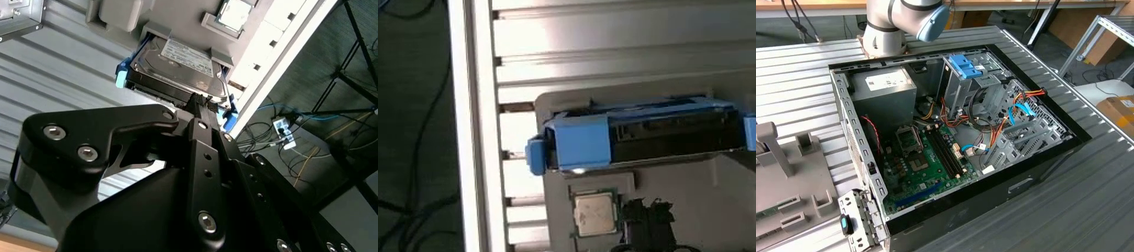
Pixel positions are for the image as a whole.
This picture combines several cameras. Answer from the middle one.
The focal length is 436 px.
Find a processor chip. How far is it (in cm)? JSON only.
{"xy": [595, 212], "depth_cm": 34.8}
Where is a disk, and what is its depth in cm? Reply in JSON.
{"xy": [643, 140], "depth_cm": 21.6}
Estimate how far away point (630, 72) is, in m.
0.370
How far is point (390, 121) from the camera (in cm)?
115.9
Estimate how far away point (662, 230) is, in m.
0.136
